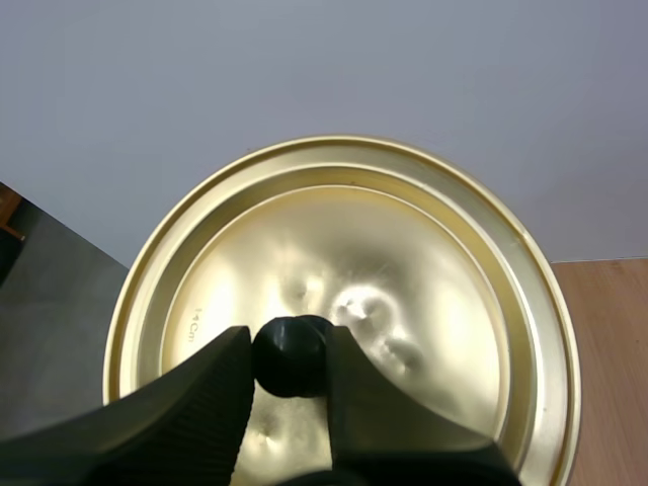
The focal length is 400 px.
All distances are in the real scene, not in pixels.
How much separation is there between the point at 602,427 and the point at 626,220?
0.220 metres

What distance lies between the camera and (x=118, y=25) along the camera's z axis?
26.8 centimetres

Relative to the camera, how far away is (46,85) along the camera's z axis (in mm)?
315

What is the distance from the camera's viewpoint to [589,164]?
1.174 ft

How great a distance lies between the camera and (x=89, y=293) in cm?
164.5

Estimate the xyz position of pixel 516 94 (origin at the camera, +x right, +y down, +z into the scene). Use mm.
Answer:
(142, -113, 298)

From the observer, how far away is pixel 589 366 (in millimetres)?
434

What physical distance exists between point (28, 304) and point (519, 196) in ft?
6.614

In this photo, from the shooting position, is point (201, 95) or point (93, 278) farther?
point (93, 278)

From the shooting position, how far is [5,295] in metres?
1.761

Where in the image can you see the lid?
[424, 273]

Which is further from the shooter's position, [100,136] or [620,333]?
[620,333]

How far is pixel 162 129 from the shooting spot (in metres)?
0.348

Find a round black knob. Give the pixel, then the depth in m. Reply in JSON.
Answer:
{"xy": [292, 355], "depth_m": 0.119}

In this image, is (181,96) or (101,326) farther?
(101,326)

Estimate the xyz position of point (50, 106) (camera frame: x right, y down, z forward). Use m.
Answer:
(-0.241, -0.116, 0.334)

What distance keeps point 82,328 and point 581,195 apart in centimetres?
174.4

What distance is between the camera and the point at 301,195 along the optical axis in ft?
0.559

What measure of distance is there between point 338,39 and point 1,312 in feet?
6.863
